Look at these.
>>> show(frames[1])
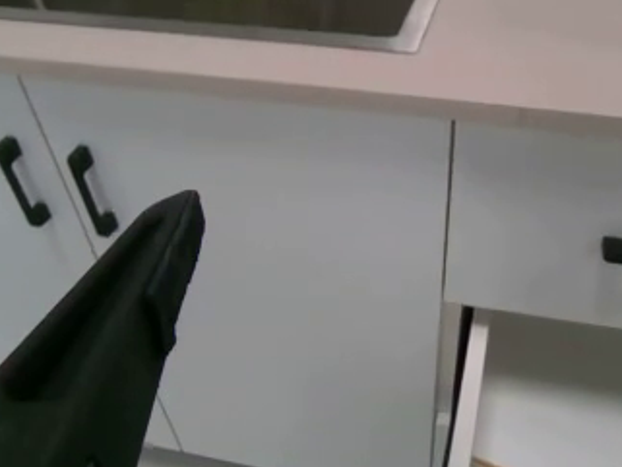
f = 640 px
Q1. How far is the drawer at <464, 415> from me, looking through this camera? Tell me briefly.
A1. The camera is 573 mm from the drawer at <464, 415>.

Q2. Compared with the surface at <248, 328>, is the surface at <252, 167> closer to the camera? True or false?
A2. True

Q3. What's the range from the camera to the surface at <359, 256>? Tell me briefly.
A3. 615 mm or so.

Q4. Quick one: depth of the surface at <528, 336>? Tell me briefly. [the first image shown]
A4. Maybe 780 mm.

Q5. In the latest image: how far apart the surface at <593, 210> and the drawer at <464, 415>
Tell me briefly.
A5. It comes to 220 mm.

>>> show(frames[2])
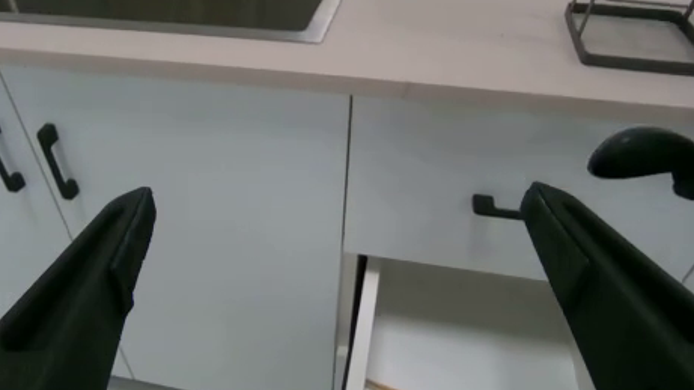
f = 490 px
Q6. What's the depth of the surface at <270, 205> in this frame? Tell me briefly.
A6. Roughly 576 mm from the viewpoint.

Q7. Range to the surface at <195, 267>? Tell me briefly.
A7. The camera is 657 mm from the surface at <195, 267>.

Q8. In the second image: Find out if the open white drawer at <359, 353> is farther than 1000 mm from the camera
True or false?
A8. False

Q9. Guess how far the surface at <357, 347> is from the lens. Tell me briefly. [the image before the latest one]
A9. 704 mm or so.

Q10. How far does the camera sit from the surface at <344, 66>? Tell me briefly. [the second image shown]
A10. It's 473 mm away.

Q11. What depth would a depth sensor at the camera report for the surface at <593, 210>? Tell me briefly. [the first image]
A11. I'd estimate 503 mm.

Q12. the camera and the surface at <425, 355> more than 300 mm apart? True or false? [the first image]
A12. True

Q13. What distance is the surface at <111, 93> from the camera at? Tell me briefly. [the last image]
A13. 512 mm, roughly.

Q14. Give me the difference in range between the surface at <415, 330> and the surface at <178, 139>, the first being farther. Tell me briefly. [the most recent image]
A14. Roughly 191 mm farther from the camera.

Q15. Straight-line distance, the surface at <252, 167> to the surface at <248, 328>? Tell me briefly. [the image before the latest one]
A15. Roughly 227 mm in a straight line.

